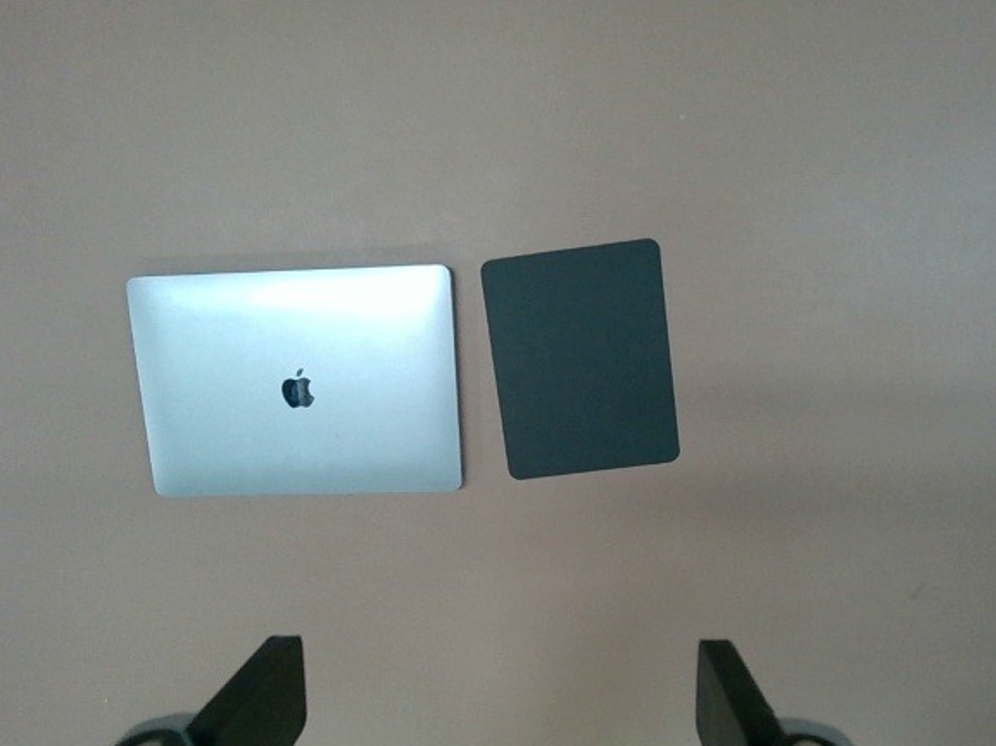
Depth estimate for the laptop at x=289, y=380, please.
62.9 centimeters
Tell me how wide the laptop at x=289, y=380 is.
21.0 centimeters
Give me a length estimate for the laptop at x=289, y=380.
30.6 centimeters
